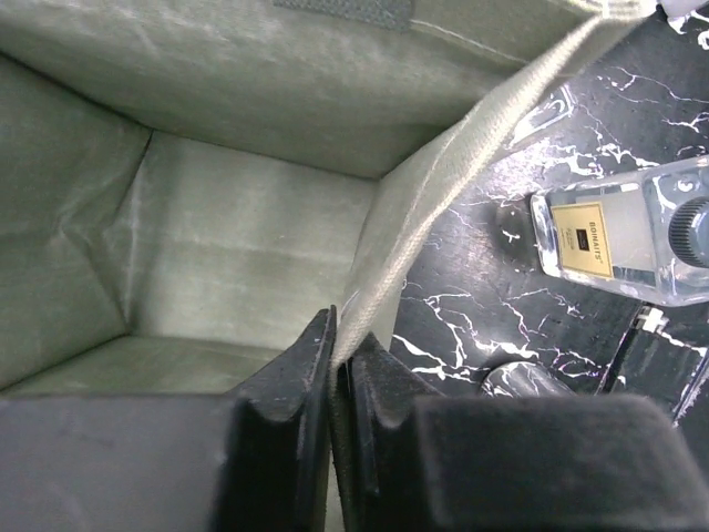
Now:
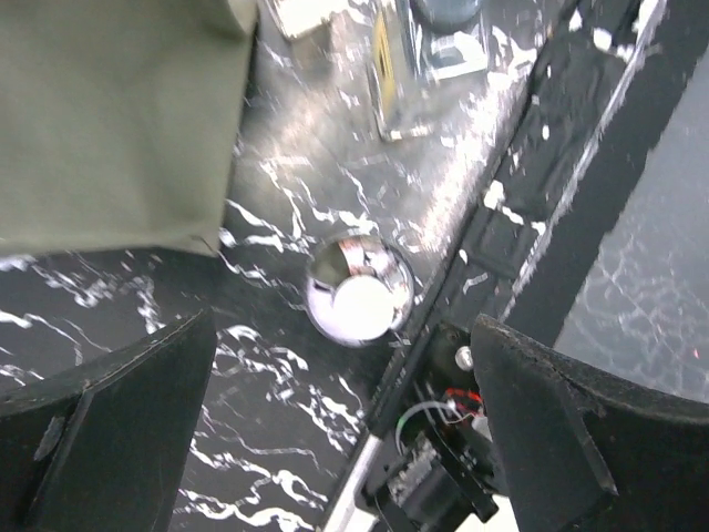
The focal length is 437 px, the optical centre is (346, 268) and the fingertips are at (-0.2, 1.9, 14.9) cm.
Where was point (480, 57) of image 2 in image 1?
out of view
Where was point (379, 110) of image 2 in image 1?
[547, 253]
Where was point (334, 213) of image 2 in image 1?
[495, 344]
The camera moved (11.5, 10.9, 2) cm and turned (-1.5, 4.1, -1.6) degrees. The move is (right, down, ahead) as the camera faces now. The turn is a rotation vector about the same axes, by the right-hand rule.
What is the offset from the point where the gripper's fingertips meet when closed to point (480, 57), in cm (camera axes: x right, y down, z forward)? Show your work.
In image 1: out of view, so can't triangulate
Depth ≈ 21.1 cm
Right of the camera ≈ 6.6 cm
Down from the camera ≈ -10.4 cm
From the fingertips = (right, down, depth) - fingertips = (6.6, -10.4, 21.1) - (-0.2, 1.9, 14.9) = (6.8, -12.3, 6.2) cm
Between the fingers? no
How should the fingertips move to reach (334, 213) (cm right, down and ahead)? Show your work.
In image 1: (495, 344)
Lens distortion: small
Without the rotation = (495, 344) rotated by (1.5, -4.1, 1.6) degrees = (458, 334)
Shift in x = 458 - 334 = 124 px
Pixels from centre = 458 - 346 = 112 px
Depth = (focal length · move right - pixels from centre · move ahead) / shift = (437 · 11.5 - 112 · 2) / 124 = (5025.5 - 224) / 124 = 4801.5 / 124 = 38.7 cm
Right of the camera = (x - centre x) · depth / focal length = (334 - 346) · 38.7 / 437 = -1.1 cm
Down from the camera = (y - centre y) · depth / focal length = (213 - 268) · 38.7 / 437 = -4.9 cm
From the fingertips = (right, down, depth) - fingertips = (-1.1, -4.9, 38.7) - (-0.2, 1.9, 14.9) = (-0.9, -6.8, 23.8) cm
Between the fingers? no
